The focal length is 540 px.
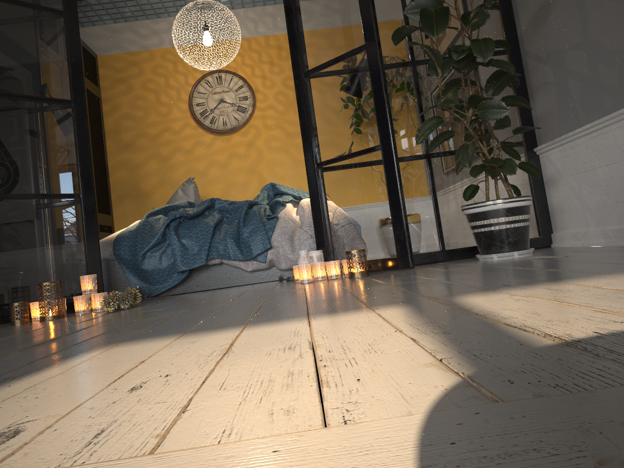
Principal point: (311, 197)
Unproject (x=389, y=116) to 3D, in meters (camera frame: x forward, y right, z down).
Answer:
(2.80, 0.40, -0.42)

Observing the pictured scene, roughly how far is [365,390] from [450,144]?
111 inches

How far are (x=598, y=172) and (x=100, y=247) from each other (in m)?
3.02

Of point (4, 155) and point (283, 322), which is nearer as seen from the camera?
point (283, 322)

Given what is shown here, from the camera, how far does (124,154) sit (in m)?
5.87

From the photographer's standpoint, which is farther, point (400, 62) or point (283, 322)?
point (400, 62)

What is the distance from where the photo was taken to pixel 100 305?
2.61 meters

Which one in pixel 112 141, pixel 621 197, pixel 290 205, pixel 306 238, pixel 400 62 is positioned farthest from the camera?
pixel 112 141

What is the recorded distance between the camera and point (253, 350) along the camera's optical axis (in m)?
0.96

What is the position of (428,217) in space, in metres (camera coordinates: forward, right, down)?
(3.20, 0.69, 0.12)

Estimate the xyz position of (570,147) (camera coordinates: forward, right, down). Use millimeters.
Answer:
(2874, 1379, -263)

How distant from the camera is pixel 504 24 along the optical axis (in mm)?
3327

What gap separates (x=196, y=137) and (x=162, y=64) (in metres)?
0.91

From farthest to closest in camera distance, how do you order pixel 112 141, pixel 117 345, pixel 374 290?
pixel 112 141 > pixel 374 290 > pixel 117 345

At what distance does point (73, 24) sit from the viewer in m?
3.24

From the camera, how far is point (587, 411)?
0.44 meters

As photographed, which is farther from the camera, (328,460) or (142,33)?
(142,33)

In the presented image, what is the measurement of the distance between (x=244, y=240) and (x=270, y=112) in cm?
272

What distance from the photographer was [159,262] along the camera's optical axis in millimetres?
3505

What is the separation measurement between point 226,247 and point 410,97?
1.51 metres

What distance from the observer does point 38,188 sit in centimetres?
295

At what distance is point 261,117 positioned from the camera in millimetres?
5949

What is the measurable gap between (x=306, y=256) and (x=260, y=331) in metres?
1.91
